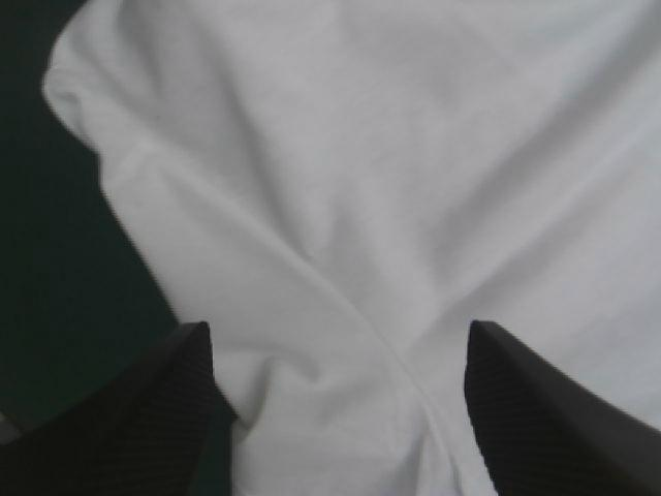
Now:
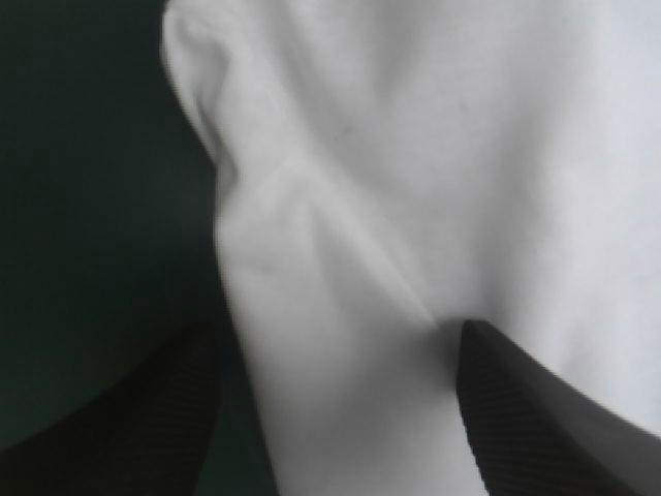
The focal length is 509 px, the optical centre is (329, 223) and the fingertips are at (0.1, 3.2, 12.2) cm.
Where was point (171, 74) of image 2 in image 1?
[54, 112]
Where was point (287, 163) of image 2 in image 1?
[137, 147]
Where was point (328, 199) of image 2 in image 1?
[165, 159]
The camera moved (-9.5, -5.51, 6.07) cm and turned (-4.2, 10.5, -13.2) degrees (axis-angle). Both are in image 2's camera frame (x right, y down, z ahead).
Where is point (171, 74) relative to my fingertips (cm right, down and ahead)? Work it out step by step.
Match in image 1: (54, 112)
Lens distortion: small
Corrected for the turn = (54, 112) rotated by (4.2, -10.5, 13.2) degrees = (-45, -26)
Disparity in x = -45 - 171 = -216 px
Pixels from centre = -45 - 329 = -374 px
Depth = (focal length · move right - pixels from centre · move ahead) / disparity = (509 · (-9.5) - (-374) · 6.07) / (-216) = (-4835.5 - (-2270.18)) / (-216) = -2565.32 / (-216) = 11.9 cm
Right of the camera = (x - centre x) · depth / focal length = (171 - 329) · 11.9 / 509 = -3.7 cm
Down from the camera = (y - centre y) · depth / focal length = (74 - 223) · 11.9 / 509 = -3.5 cm
From the fingertips = (right, down, depth) - fingertips = (-3.7, -3.5, 11.9) - (0.1, 3.2, 12.2) = (-3.8, -6.7, -0.3) cm
Would the fingertips close on that exact spot? no
